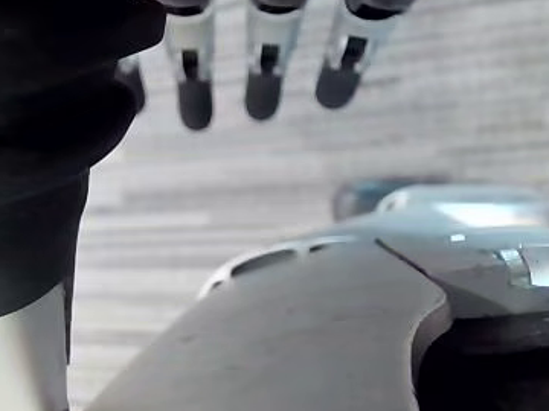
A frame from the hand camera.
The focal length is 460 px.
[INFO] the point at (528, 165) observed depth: 46.6 centimeters
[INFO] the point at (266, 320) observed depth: 11.3 centimeters
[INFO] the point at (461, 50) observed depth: 47.7 centimeters
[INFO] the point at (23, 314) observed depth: 7.4 centimeters
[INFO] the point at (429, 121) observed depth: 48.4 centimeters
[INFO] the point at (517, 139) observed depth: 46.8 centimeters
